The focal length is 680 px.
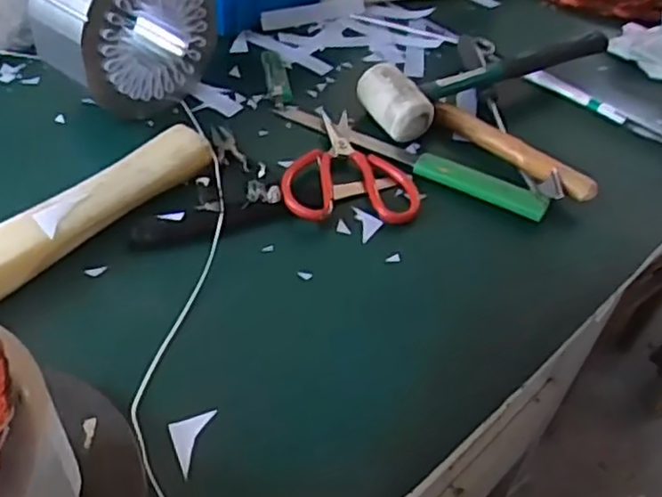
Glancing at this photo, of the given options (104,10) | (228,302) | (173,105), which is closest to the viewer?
(228,302)

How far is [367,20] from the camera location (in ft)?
2.513

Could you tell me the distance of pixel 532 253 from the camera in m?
0.553

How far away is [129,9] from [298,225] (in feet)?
0.725

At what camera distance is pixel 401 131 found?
60.3 cm

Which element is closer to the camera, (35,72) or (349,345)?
(349,345)

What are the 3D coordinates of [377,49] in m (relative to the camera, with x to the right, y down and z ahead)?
(0.050, -0.214, 0.732)

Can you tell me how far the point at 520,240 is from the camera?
0.557 metres

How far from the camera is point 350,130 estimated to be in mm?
629

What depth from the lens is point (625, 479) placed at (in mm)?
1212

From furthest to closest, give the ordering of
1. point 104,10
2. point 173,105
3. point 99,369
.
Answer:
1. point 173,105
2. point 104,10
3. point 99,369

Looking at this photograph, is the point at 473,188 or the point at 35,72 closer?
the point at 473,188

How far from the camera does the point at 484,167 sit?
0.619 m

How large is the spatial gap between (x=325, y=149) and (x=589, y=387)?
34.40 inches

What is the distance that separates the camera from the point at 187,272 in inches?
19.51

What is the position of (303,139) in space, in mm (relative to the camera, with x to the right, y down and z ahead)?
(-24, -98, 613)

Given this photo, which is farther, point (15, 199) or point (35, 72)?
point (35, 72)

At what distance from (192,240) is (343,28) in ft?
1.191

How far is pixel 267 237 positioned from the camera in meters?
0.530

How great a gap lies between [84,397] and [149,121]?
30.8 cm

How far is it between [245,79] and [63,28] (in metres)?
0.196

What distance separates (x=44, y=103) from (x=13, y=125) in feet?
0.131

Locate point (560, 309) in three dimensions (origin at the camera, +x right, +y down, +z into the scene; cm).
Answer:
(17.1, 4.6, 50.9)
